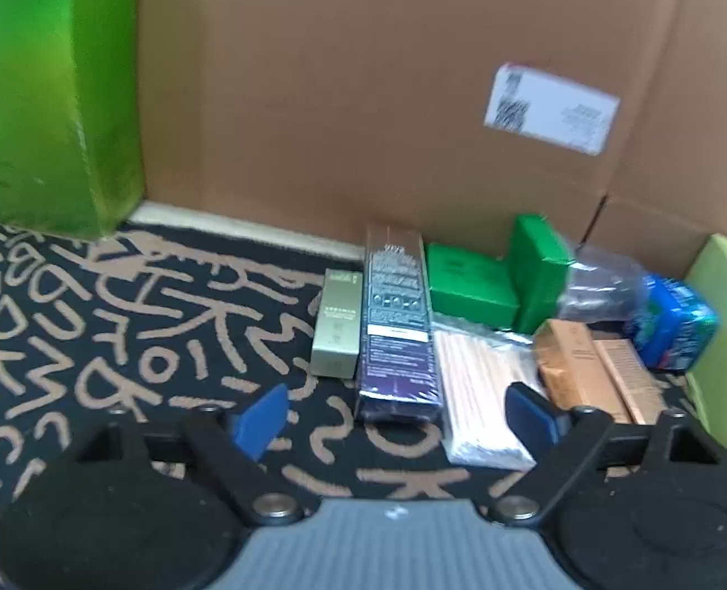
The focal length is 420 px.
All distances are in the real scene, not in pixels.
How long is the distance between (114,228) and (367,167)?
0.193 m

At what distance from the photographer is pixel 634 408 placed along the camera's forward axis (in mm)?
188

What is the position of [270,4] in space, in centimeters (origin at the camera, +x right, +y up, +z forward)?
(-5.9, 17.0, 19.5)

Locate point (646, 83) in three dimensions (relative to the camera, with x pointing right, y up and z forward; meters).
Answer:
(0.170, 0.130, 0.184)

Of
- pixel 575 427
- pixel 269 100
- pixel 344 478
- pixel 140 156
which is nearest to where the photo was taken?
pixel 575 427

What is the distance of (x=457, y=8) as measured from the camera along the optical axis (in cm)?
18.3

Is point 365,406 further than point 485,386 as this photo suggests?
No

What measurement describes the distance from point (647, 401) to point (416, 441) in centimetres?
13.8

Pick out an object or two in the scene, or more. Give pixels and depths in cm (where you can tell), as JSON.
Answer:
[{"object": "dark purple box", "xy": [398, 326], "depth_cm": 21.4}, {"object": "olive box", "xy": [338, 329], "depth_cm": 20.7}, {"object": "tall bright green box", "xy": [43, 94]}]

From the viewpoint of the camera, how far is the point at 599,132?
21.4cm

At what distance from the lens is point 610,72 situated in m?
0.187

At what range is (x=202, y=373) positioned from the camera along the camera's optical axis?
199 millimetres

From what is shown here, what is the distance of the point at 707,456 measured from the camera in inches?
2.34

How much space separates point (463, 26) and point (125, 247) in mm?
258

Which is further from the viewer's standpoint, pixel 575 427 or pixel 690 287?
pixel 690 287

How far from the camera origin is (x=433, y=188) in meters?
0.264

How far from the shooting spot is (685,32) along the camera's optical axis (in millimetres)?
153

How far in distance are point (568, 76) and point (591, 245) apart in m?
0.114
